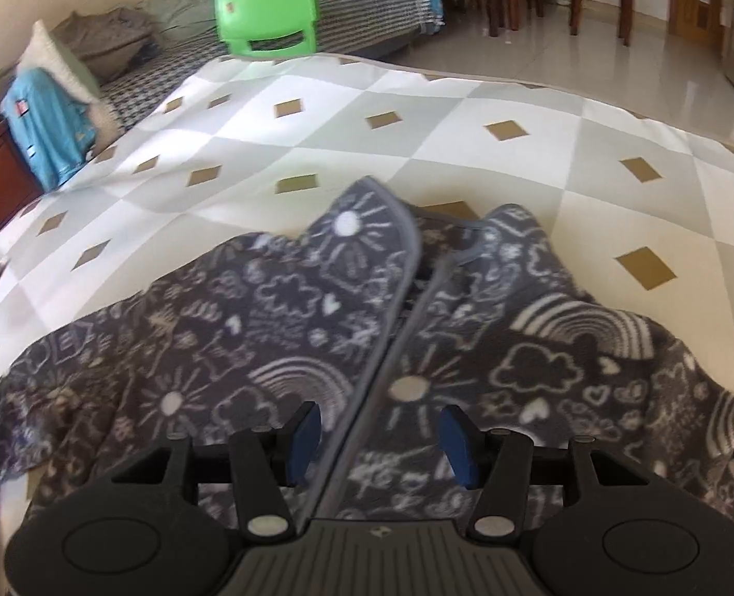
which nearer the surface at (229,171) vs the surface at (454,281) = surface at (454,281)
range to the surface at (196,126) (cm) = 57.4
further back: the surface at (155,56) or the surface at (346,137) = surface at (155,56)
lens-to-surface at (84,160) distance (cm) = 58.2
measured depth of the surface at (626,182) (cm) = 32.8
